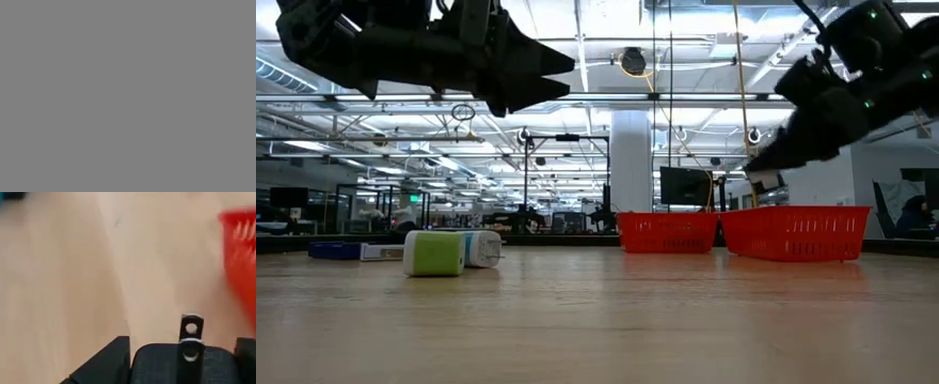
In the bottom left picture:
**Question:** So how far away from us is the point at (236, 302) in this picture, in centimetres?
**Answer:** 26.8 centimetres

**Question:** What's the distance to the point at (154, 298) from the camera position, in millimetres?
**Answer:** 273 millimetres

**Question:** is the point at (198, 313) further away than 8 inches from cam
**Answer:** yes

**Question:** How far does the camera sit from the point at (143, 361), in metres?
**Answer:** 0.095 metres

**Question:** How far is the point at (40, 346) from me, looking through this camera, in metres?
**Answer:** 0.241 metres

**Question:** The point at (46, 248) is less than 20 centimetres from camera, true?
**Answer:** no

